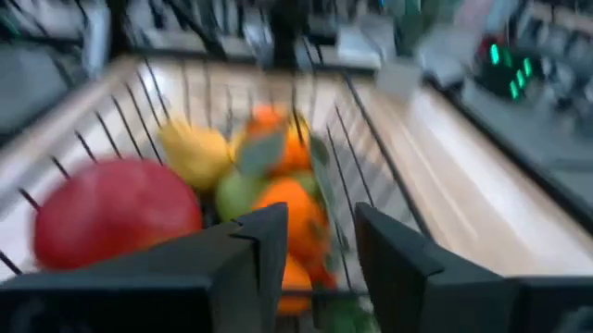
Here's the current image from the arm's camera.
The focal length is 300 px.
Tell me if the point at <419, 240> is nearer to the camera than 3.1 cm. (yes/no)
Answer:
no
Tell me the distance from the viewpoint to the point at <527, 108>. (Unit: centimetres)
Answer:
approximately 306.2 cm
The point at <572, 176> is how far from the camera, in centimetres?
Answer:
approximately 183.8 cm
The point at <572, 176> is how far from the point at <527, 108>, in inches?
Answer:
approximately 61.0 in
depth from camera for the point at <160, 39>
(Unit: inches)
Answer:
approximately 27.0 in
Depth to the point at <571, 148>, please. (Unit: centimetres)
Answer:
approximately 238.4 cm
